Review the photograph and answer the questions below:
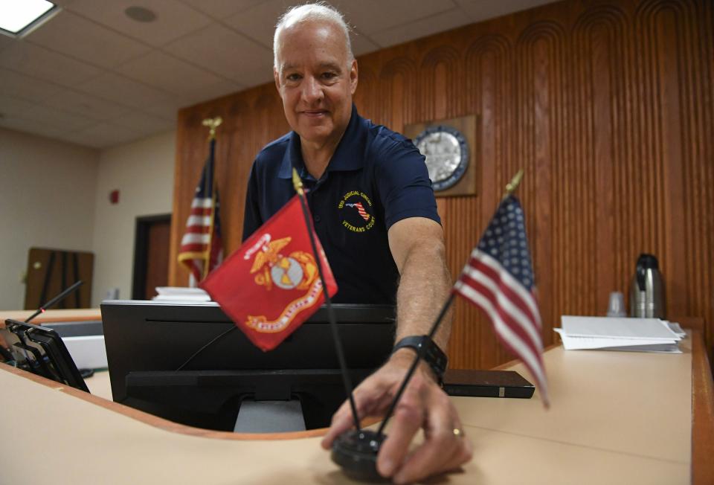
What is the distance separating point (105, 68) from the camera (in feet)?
13.7

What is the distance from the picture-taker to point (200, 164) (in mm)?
4949

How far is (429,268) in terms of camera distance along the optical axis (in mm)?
869

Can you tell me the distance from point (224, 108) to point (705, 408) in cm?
470

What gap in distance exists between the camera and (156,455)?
54cm

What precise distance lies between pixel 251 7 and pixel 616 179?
8.44 feet

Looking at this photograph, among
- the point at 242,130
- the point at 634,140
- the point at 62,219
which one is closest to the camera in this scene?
the point at 634,140

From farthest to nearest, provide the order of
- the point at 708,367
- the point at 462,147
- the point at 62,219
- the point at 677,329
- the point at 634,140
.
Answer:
the point at 62,219 → the point at 462,147 → the point at 634,140 → the point at 677,329 → the point at 708,367

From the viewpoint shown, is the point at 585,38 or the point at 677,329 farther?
the point at 585,38

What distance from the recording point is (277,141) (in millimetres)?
1553

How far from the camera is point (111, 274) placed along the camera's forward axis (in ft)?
21.0

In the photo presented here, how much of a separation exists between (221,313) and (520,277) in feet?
1.63

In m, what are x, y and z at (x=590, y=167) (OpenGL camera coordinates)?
(1.44, 0.46, -2.93)

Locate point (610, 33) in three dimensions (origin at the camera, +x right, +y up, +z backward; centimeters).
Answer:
(155, 128, -292)

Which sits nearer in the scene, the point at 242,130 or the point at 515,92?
the point at 515,92

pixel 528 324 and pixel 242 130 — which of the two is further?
pixel 242 130

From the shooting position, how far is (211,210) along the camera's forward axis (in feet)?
14.6

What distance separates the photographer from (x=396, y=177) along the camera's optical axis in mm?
1224

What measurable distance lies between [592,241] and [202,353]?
106 inches

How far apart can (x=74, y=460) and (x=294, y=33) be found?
1.01 meters

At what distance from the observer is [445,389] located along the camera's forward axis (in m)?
0.87

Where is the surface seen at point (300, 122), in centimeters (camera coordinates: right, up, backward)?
(-15, 33, -131)

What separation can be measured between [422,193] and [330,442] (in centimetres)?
74
